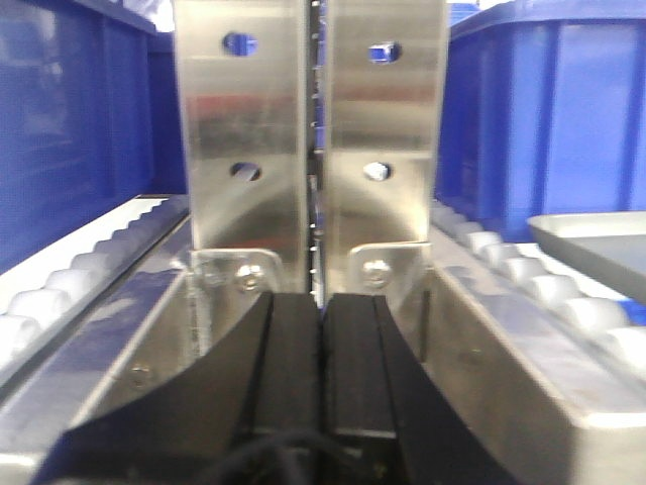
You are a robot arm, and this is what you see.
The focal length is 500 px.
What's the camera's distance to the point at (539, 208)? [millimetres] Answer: 380 mm.
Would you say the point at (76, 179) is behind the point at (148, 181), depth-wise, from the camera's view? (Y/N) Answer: N.
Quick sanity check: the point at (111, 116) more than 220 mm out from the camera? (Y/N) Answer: Y.
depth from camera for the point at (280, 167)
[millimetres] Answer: 207 mm.
